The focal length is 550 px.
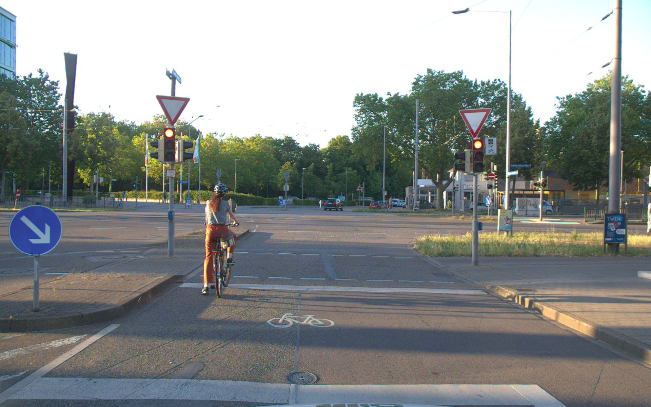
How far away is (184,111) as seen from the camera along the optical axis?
1606 centimetres

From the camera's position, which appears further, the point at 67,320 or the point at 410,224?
the point at 410,224

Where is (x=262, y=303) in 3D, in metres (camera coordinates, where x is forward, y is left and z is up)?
(8.42, 1.04, -1.51)

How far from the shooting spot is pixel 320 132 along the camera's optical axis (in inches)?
1515

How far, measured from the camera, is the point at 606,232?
17047mm

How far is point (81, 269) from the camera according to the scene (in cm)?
1173

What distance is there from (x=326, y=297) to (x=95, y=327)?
12.1 feet

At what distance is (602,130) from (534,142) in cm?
772

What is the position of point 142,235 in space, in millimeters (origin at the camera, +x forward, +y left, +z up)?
(21403, 7370, -1333)

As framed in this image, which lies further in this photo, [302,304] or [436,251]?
[436,251]

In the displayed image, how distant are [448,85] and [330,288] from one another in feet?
198

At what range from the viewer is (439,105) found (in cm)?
6680

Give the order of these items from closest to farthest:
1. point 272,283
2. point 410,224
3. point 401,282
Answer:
point 272,283 < point 401,282 < point 410,224

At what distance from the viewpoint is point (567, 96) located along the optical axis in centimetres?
7409

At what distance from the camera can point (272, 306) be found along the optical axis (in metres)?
8.20

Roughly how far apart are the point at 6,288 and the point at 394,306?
264 inches

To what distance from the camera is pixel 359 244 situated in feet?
65.2

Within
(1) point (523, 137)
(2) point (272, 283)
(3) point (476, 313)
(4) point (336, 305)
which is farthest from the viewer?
(1) point (523, 137)

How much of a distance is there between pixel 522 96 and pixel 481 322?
57.7 meters

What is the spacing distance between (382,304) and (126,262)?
23.9ft

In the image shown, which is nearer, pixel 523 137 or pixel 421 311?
pixel 421 311

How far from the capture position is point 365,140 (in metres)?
66.3

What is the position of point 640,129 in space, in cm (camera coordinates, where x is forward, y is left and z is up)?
(6304, -3567, 781)
